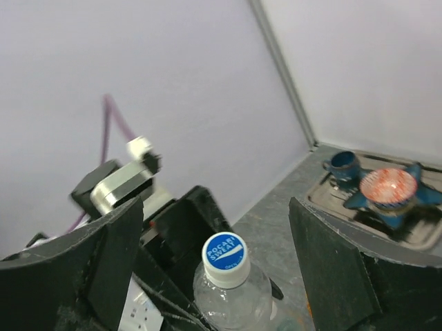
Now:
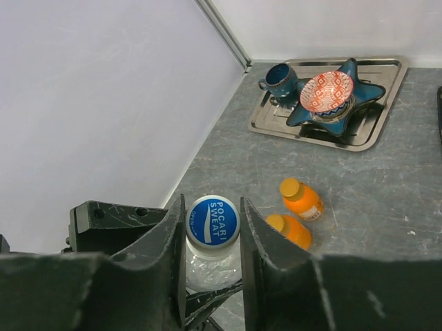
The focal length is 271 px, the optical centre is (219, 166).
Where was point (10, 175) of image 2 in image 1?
hidden
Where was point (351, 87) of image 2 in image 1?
[414, 188]
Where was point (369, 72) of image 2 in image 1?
[433, 178]
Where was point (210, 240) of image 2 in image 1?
moved
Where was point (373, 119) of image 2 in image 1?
[431, 223]
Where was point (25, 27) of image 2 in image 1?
[155, 78]
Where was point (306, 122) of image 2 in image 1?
[362, 208]
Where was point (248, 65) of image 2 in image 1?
[315, 145]
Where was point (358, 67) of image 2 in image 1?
[423, 171]
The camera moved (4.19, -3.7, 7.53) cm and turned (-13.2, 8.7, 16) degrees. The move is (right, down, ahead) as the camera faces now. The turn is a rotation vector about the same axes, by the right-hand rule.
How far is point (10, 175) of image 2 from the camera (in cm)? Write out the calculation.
In image 1: hidden, so can't triangulate
Estimated depth ≈ 62.1 cm
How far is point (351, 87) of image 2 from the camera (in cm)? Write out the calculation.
In image 1: (414, 188)
Lens distortion: small
Without the rotation = (414, 188) rotated by (13.2, -8.7, -16) degrees = (352, 81)
Disparity in y = 81 - 87 = -6 px, too small to triangulate
Estimated depth ≈ 58.2 cm
